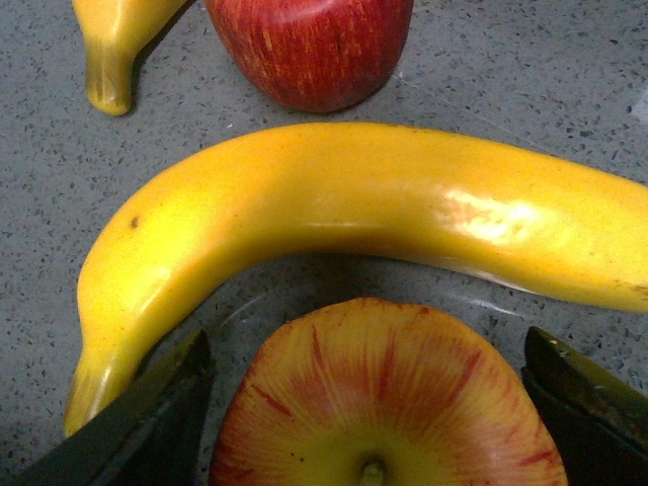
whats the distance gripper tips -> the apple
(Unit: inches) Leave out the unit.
1.3
